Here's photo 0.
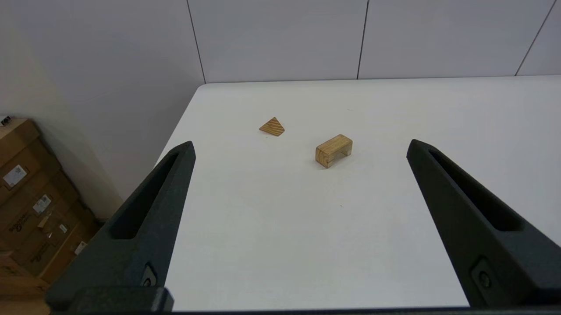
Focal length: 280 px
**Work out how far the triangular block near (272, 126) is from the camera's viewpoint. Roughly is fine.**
22 in.

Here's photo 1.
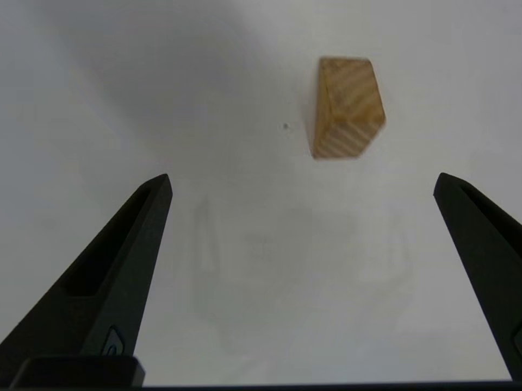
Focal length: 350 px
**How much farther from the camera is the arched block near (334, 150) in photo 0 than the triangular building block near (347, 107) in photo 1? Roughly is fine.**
12 in.

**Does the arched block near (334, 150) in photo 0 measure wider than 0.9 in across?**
Yes.

